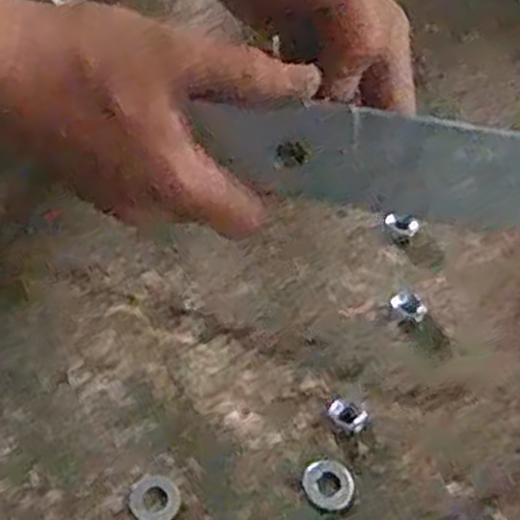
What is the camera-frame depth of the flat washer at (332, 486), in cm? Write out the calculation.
Edge pixels: (301, 486), (356, 486)
Physical size parallel to the image plane ≈ 2.8 cm
Size in pixels = 356 - 301 = 55 px
Focal length ≈ 860 px
Distance from the camera = focal length · physical size / size in pixels = 860 · 2.8 / 55 = 43.8 cm
